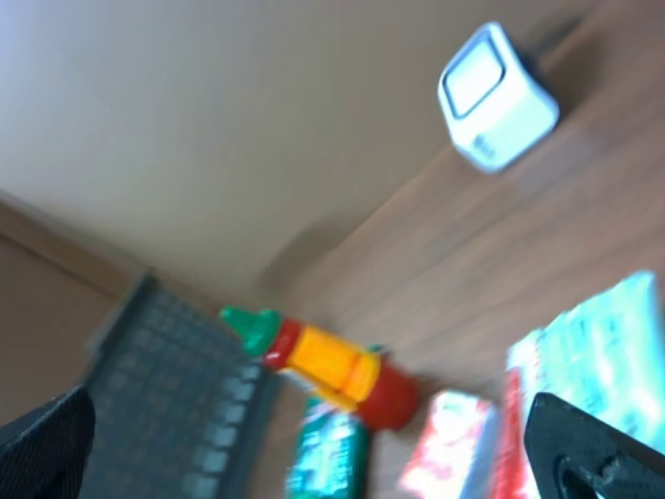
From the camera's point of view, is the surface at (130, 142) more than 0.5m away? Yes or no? yes
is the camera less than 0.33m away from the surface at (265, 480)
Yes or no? no
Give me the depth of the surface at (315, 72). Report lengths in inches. 24.2in
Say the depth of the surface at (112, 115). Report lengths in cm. 75.3cm
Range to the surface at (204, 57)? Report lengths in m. 0.634m
